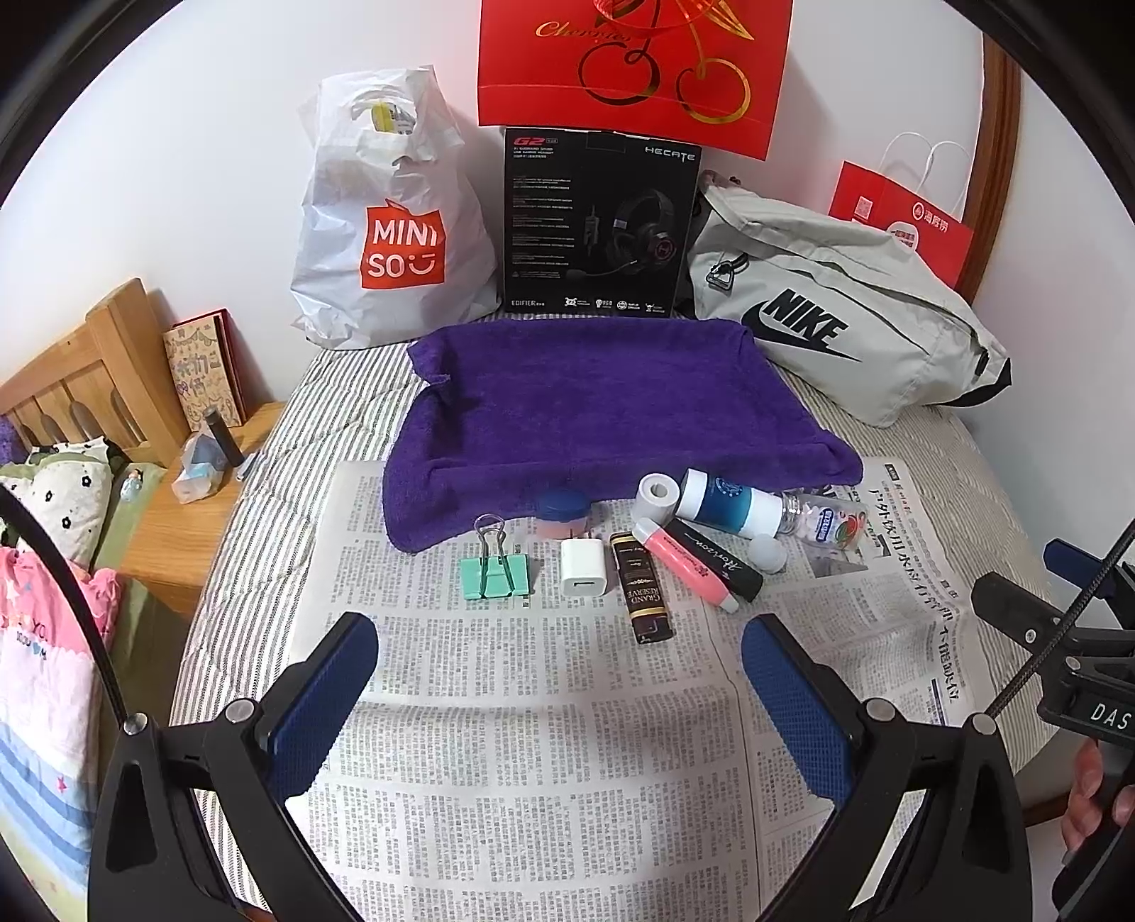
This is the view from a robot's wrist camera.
Would lifting the grey Nike bag at (837, 302) straight up in the picture leave it on the right side of the image?
Answer:
yes
To get the grey Nike bag at (837, 302) out of the picture by the shortest sideways route, do I slide it left or right?
Answer:
right
